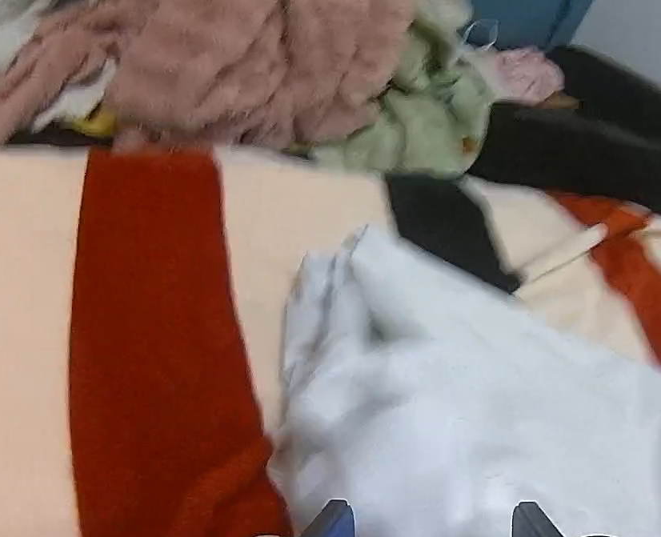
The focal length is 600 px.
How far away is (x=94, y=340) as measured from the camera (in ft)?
1.004

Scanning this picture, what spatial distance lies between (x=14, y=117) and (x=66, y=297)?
0.639 metres

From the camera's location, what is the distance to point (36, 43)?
0.832 metres

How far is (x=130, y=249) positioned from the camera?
0.371m

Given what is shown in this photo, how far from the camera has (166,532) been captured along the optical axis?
0.231 meters

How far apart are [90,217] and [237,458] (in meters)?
0.208

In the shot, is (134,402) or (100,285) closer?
(134,402)

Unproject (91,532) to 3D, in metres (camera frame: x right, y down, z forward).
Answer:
(-0.105, 0.104, 0.219)

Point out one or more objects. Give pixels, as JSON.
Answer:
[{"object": "white garment", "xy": [471, 407]}]

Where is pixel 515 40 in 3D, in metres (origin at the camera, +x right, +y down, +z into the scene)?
(0.528, -0.712, 1.663)

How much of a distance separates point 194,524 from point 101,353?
4.35 inches

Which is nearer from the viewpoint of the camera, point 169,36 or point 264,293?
point 264,293

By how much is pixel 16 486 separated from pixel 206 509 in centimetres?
8.8

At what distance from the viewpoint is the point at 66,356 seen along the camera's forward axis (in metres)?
0.290

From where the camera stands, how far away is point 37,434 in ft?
0.810

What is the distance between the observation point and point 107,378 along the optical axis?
0.953 feet

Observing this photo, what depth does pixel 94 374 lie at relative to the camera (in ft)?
0.946

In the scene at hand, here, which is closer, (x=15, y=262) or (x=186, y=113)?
(x=15, y=262)
